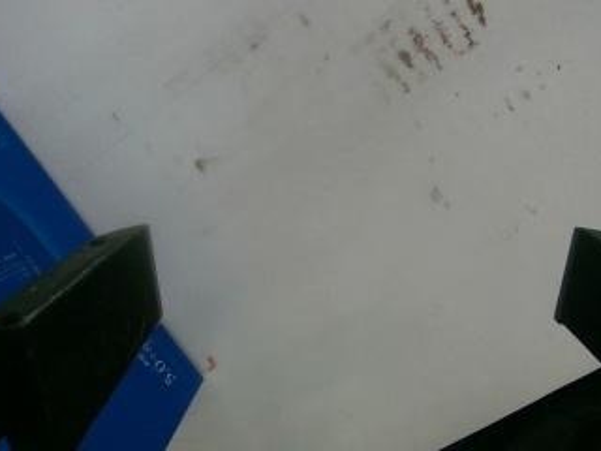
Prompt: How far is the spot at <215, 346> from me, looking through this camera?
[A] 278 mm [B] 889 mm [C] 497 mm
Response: [A] 278 mm

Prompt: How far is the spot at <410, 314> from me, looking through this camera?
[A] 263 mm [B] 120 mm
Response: [A] 263 mm

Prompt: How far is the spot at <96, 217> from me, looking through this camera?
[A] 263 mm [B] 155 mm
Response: [A] 263 mm

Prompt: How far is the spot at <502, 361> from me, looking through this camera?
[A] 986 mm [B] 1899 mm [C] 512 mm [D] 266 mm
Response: [D] 266 mm

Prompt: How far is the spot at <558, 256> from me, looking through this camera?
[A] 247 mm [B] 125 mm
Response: [A] 247 mm

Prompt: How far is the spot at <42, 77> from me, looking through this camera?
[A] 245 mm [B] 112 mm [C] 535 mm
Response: [A] 245 mm

